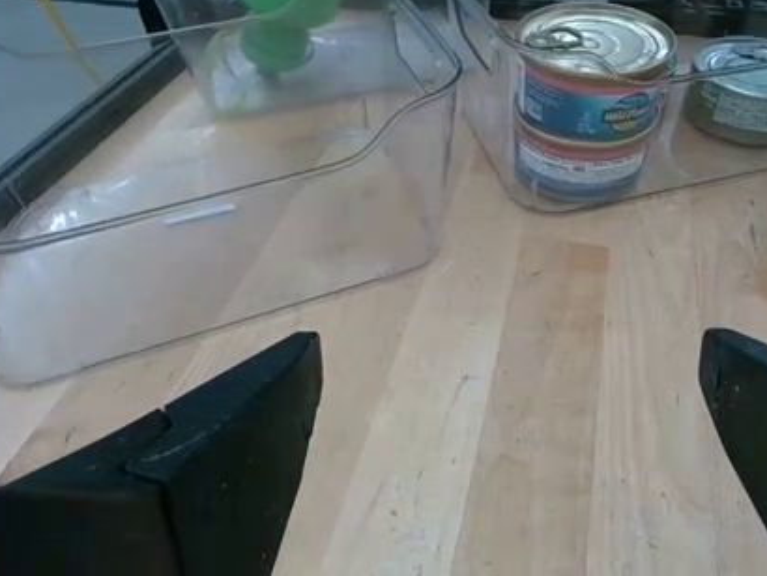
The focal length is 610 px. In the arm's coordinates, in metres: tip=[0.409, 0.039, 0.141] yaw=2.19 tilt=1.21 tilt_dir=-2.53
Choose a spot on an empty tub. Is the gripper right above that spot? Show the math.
Empty tub: pixel (137, 259)
Where the gripper would land: below the image
Offset right in the image ~ -0.140 m
Offset up in the image ~ 0.111 m
Image right, in the arm's axes = (cos(yaw), sin(yaw)) = (cos(2.19), sin(2.19)) = (-0.580, 0.814)
Image up, in the arm's axes = (-sin(yaw), cos(yaw)) = (-0.814, -0.580)
Move = offset right * image right + offset up * image up = -0.140 * (-0.580, 0.814) + 0.111 * (-0.814, -0.580) = (-0.009, -0.178) m
Target = tip + move = (0.409, 0.039) + (-0.009, -0.178) = (0.400, -0.139) m
Distance to move = sqrt((-0.009)**2 + (-0.178)**2) = 0.178 m
Lined up (within 0.02 m)? 0.178 >= 0.02, so no
